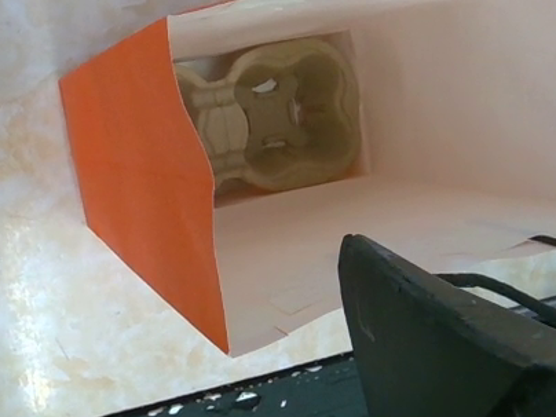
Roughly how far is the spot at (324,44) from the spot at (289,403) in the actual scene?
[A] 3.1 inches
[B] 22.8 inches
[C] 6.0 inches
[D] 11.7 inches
[D] 11.7 inches
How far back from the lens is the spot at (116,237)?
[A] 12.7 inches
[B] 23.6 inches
[A] 12.7 inches
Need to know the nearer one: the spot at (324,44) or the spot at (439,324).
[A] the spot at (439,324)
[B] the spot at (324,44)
[A] the spot at (439,324)
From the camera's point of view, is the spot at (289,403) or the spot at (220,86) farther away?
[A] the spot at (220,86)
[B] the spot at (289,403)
[B] the spot at (289,403)
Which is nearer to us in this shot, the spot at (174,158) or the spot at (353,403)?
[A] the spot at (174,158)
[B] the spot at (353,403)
[A] the spot at (174,158)
